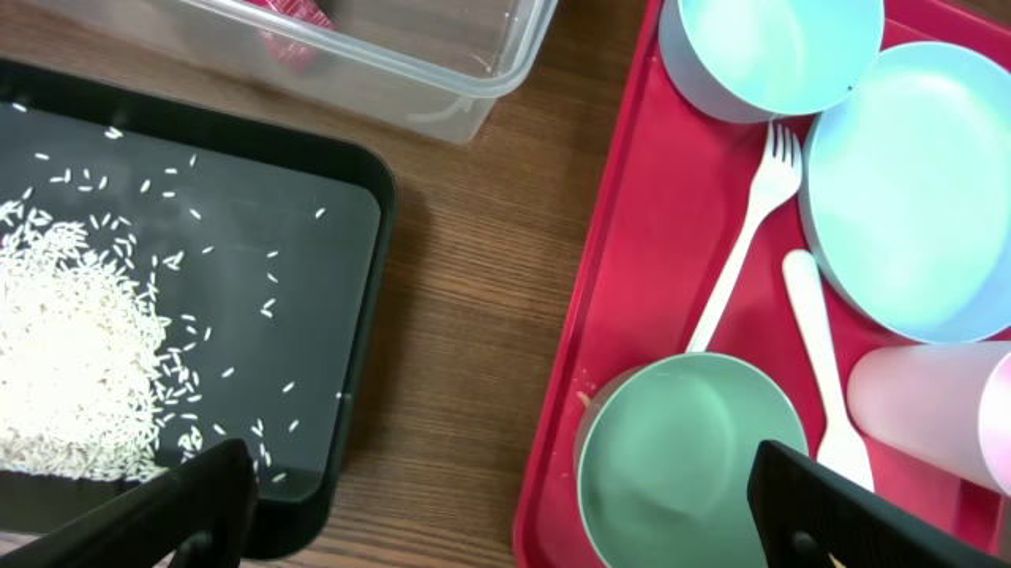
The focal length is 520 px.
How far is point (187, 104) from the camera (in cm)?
22.2
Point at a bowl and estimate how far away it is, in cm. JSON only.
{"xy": [766, 57], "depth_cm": 31.0}
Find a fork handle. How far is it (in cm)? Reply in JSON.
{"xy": [717, 302], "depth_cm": 29.1}
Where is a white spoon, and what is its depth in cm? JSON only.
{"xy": [844, 456], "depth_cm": 30.0}
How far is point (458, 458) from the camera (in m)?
0.274
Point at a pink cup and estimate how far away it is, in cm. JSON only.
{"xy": [928, 395], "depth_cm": 25.5}
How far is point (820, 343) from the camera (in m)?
0.301
